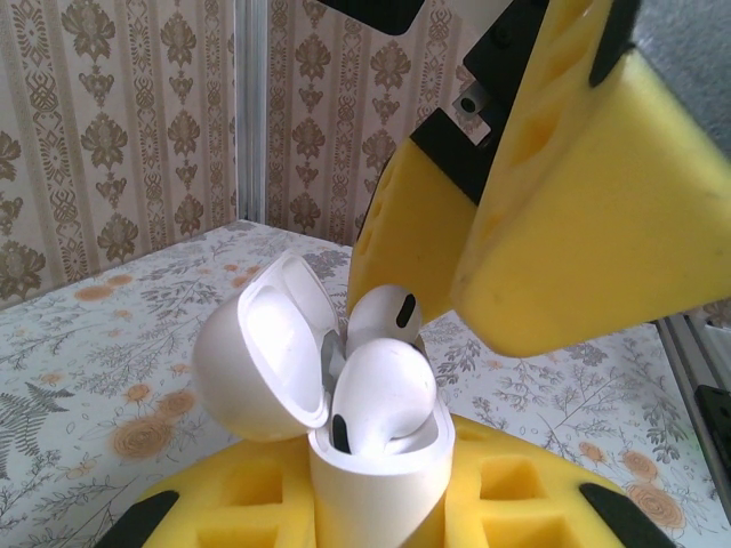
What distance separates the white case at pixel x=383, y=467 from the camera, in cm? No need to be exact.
6cm.
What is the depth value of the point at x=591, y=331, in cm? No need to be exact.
6cm.
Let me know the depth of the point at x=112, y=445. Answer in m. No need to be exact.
0.34m.
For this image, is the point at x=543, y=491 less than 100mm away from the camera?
Yes.
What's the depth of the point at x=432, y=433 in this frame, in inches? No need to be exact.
3in.
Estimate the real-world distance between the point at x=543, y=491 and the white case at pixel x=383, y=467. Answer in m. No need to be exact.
0.03m.
